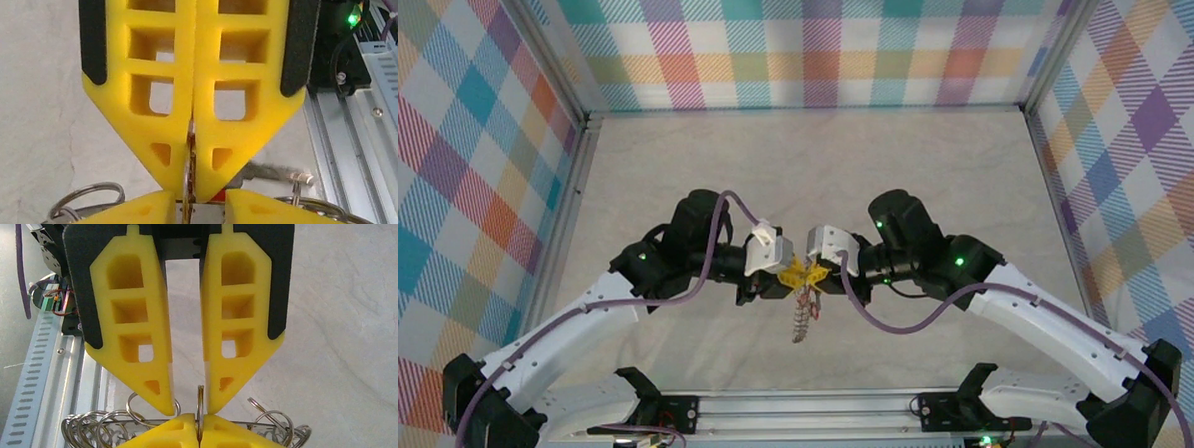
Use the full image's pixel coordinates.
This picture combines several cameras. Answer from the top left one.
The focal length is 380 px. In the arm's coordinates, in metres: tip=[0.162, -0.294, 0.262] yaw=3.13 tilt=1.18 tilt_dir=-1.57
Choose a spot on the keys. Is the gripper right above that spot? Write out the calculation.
Keys: pixel (204, 222)
Going straight down, the gripper lands at: (199, 209)
Offset right in the image ≈ 0.001 m
Offset up in the image ≈ -0.001 m
Image right, in the arm's axes = (cos(yaw), sin(yaw)) = (cos(3.13), sin(3.13)) = (-1.000, 0.012)
Image up, in the arm's axes = (-sin(yaw), cos(yaw)) = (-0.012, -1.000)
Move = offset right · image right + offset up · image up = 0.001 · (-1.000, 0.012) + (-0.001) · (-0.012, -1.000) = (-0.001, 0.001) m
Target = tip + move = (0.162, -0.294) + (-0.001, 0.001) = (0.161, -0.293) m
Length of the move = √((-0.001)² + 0.001²) = 0.001 m
Lined up (within 0.02 m)? 0.001 < 0.02, so yes
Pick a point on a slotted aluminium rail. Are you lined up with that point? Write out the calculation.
Slotted aluminium rail: pixel (375, 124)
Going straight down, the gripper lands at: (199, 209)
Offset right in the image ≈ 0.174 m
Offset up in the image ≈ 0.176 m
Image right, in the arm's axes = (cos(yaw), sin(yaw)) = (cos(3.13), sin(3.13)) = (-1.000, 0.012)
Image up, in the arm's axes = (-sin(yaw), cos(yaw)) = (-0.012, -1.000)
Move = offset right · image right + offset up · image up = 0.174 · (-1.000, 0.012) + 0.176 · (-0.012, -1.000) = (-0.176, -0.174) m
Target = tip + move = (0.162, -0.294) + (-0.176, -0.174) = (-0.014, -0.468) m
Length of the move = √((-0.176)² + (-0.174)²) = 0.247 m
Lined up (within 0.02 m)? 0.247 ≥ 0.02, so no
